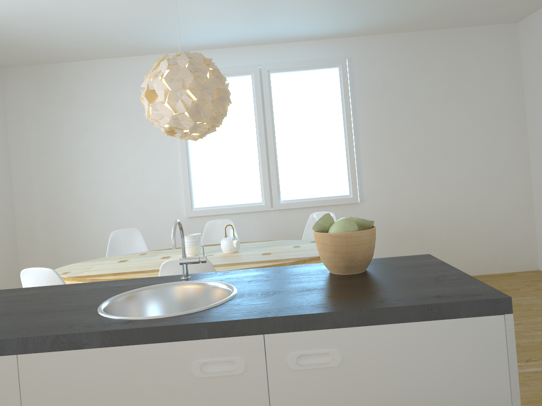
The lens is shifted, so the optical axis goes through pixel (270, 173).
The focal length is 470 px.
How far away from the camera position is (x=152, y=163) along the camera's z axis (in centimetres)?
513

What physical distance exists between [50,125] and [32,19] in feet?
5.28

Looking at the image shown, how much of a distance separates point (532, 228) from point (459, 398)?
4634 mm

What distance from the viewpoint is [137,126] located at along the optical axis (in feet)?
16.8

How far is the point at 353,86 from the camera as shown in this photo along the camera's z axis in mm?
5108

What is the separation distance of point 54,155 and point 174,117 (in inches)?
105

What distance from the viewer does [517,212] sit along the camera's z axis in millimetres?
5091

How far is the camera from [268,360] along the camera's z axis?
1129mm

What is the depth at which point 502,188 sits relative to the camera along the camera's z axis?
5.09 meters

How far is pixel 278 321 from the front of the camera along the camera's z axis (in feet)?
3.70

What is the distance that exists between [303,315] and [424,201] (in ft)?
14.1

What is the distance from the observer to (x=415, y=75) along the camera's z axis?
5101mm

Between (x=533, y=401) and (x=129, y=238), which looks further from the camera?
(x=129, y=238)

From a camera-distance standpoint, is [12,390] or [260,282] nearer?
[12,390]

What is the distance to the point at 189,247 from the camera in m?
3.48

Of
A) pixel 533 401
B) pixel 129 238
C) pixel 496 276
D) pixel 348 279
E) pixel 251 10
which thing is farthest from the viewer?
pixel 496 276

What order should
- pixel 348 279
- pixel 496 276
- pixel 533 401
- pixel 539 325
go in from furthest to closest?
1. pixel 496 276
2. pixel 539 325
3. pixel 533 401
4. pixel 348 279

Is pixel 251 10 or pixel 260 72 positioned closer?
pixel 251 10

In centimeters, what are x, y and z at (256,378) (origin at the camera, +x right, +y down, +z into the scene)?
(-3, 50, 113)

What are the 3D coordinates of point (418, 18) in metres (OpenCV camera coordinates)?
(1.46, -1.54, 4.63)

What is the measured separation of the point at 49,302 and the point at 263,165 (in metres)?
3.68

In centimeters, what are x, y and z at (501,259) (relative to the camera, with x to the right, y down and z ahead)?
(251, 94, 509)

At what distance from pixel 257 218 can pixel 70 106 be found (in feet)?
7.85
